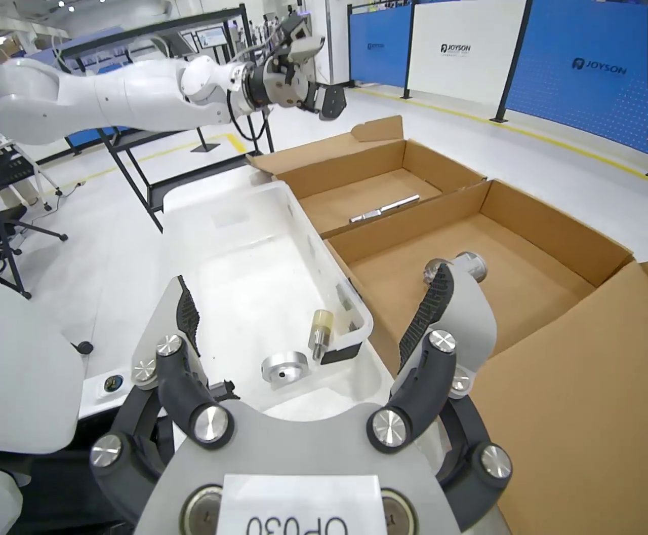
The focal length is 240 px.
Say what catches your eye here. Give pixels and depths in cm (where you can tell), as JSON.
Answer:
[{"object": "cream-capped peg", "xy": [319, 331], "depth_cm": 29.0}, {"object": "silver disc", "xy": [285, 368], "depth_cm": 26.4}, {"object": "clear tray", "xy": [304, 213]}, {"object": "slim rod", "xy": [384, 208]}, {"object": "metal cylinder", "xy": [468, 267]}]

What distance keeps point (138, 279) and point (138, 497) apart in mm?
1711

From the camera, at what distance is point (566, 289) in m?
0.305

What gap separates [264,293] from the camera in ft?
1.205

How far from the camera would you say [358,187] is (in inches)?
21.39

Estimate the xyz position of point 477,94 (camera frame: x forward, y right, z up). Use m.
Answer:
(2.675, 1.923, 1.931)

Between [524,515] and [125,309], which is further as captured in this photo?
[125,309]

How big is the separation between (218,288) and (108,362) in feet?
3.686

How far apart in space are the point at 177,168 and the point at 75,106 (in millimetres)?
2378

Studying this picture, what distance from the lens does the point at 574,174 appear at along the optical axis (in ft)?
5.383

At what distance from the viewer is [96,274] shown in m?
1.540

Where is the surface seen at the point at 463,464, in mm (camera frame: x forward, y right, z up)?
(64, 42, -56)

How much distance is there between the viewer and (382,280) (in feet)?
1.165

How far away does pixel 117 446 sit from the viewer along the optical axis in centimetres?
6.3

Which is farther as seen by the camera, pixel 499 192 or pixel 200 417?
pixel 499 192

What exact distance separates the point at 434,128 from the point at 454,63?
104.1 cm

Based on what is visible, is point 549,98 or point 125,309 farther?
point 549,98

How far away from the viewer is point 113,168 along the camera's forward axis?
2.786 m
